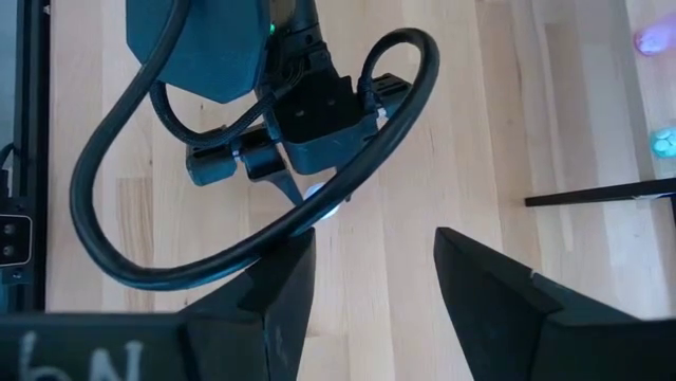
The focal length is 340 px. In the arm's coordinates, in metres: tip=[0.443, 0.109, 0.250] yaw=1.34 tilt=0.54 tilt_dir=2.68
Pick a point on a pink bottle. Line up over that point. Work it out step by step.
Pink bottle: at (656, 38)
Where the gripper would land: (314, 245)
Error right in the picture ≈ 0.253 m
Error up in the picture ≈ 0.158 m
Picture right, in the arm's axes = (cos(yaw), sin(yaw)) = (cos(1.34), sin(1.34)) = (0.229, 0.973)
Picture up, in the arm's axes = (-sin(yaw), cos(yaw)) = (-0.973, 0.229)
Move = error right × picture right + error up × picture up = 0.253 × (0.229, 0.973) + 0.158 × (-0.973, 0.229) = (-0.096, 0.282) m
Target = tip + move = (0.443, 0.109) + (-0.096, 0.282) = (0.347, 0.391) m
Distance to move = √((-0.096)² + 0.282²) = 0.298 m
Lined up before moving (within 0.02 m)? 0.298 ≥ 0.02, so no
